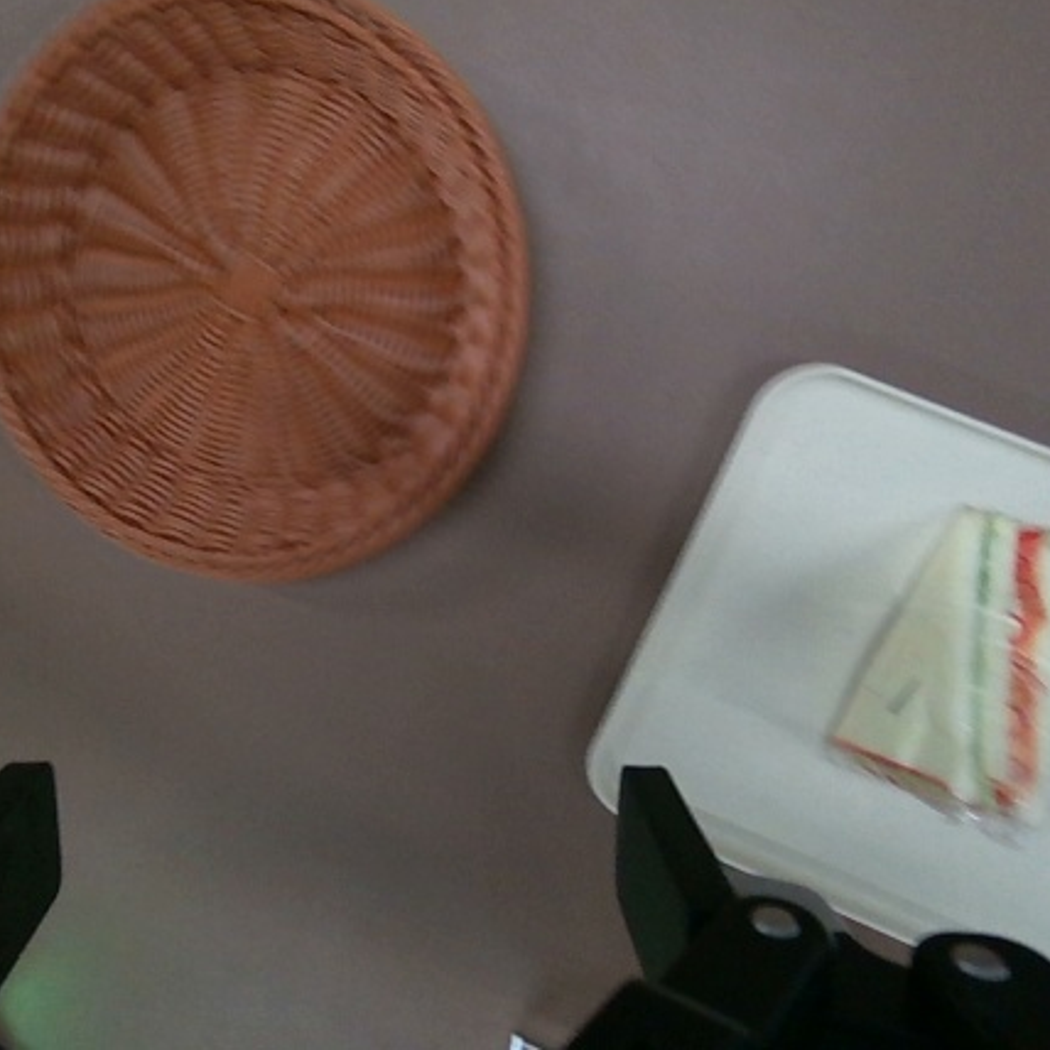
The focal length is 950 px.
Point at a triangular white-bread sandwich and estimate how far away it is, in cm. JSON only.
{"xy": [953, 705], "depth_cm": 41.0}
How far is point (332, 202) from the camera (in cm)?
48.5
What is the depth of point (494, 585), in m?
0.52
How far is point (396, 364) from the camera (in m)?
0.49
